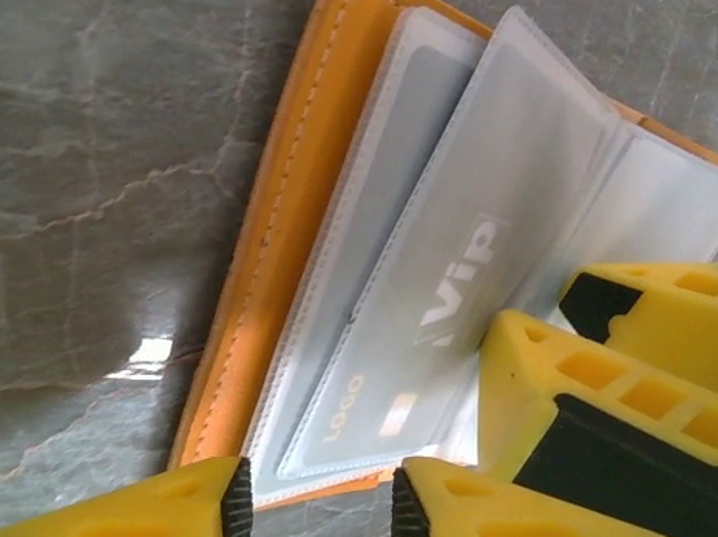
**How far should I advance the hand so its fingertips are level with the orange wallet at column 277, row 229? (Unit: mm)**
About 21 millimeters

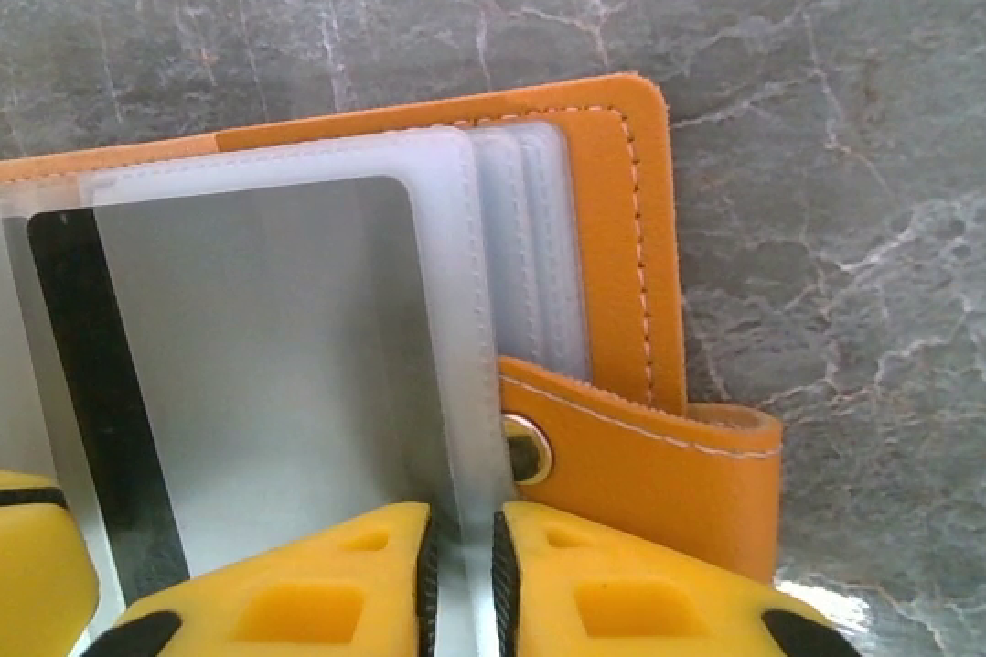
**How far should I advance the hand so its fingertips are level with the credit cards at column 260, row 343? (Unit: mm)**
About 10 millimeters

